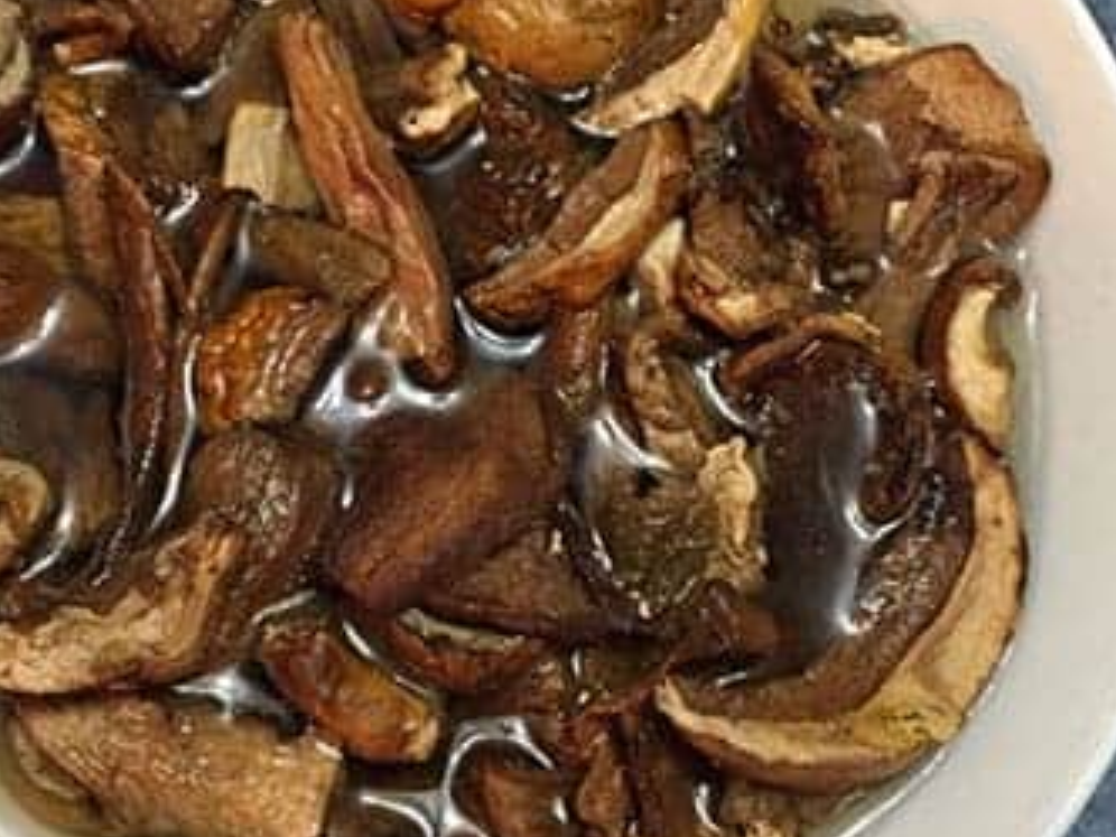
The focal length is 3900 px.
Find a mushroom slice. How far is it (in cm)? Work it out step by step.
Position in the image: (912, 680)
Edges: (758, 781), (1026, 552)
Span in pixels = √((1026 - 758)² + (781 - 552)²) = 353 px
Real span ≈ 3.9 cm
Depth = focal length × real span / span in pixels = 3900 × 3.9 / 353 = 43.1 cm
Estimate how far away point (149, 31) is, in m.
0.445
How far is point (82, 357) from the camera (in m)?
0.441
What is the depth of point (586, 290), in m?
0.437
